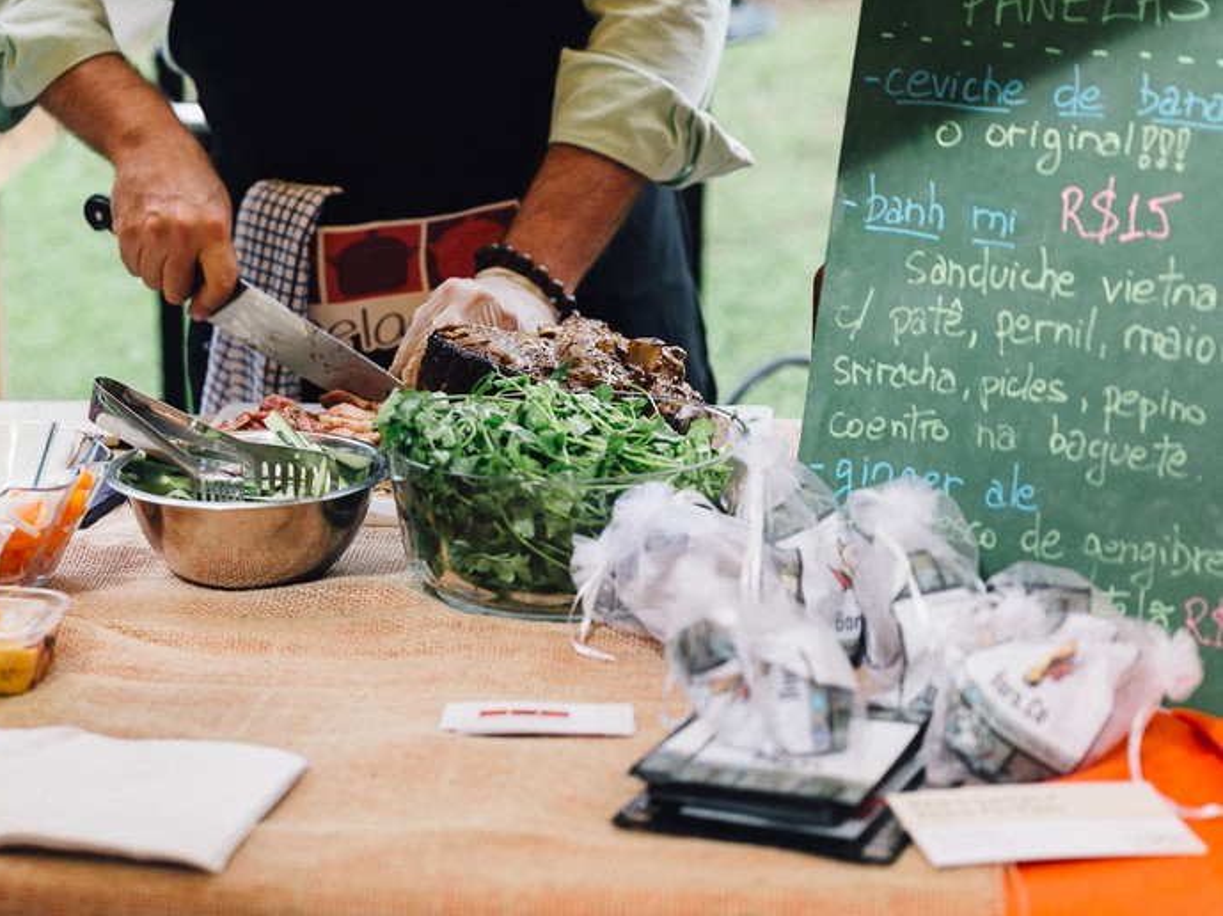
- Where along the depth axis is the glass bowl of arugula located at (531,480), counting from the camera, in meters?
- Roughly 1.736m.
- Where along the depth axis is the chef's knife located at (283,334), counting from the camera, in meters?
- Roughly 2.084m.
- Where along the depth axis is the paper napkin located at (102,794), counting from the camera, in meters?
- Roughly 1.523m.
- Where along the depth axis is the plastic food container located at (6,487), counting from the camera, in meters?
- Roughly 1.956m.
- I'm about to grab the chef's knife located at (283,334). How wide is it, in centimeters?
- Somewhere near 3.9cm.
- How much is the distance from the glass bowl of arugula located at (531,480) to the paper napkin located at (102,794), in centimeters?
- Around 36.9cm.
